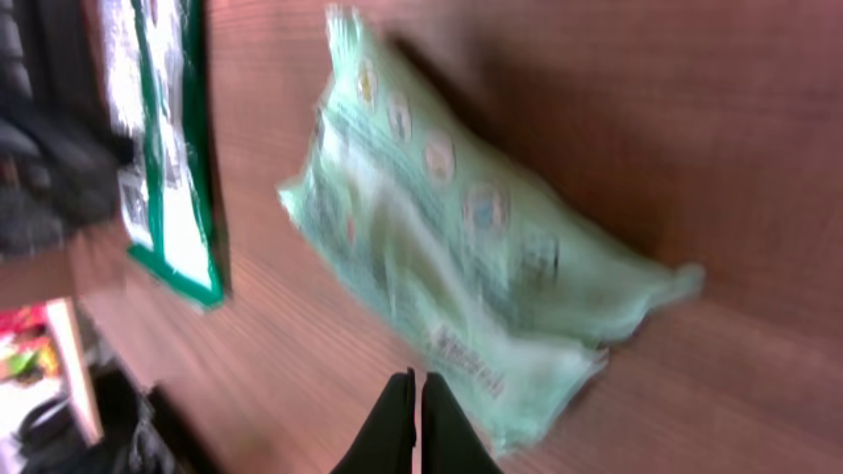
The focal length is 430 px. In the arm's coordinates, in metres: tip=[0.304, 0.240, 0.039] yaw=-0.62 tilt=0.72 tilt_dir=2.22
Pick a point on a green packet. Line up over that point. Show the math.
Green packet: at (153, 28)
Going straight down, the gripper lands at: (485, 345)
Gap right in the picture ≈ -0.239 m
Gap up in the picture ≈ 0.117 m
Picture right, in the arm's axes = (cos(yaw), sin(yaw)) = (cos(-0.62), sin(-0.62)) = (0.814, -0.581)
Picture up, in the arm's axes = (-sin(yaw), cos(yaw)) = (0.581, 0.814)
Move = gap right × picture right + gap up × picture up = -0.239 × (0.814, -0.581) + 0.117 × (0.581, 0.814) = (-0.127, 0.234) m
Goal = tip + move = (0.304, 0.240) + (-0.127, 0.234) = (0.177, 0.474) m
Length of the move = √((-0.127)² + 0.234²) = 0.266 m
Lined up already (within 0.02 m)? 0.266 ≥ 0.02, so no
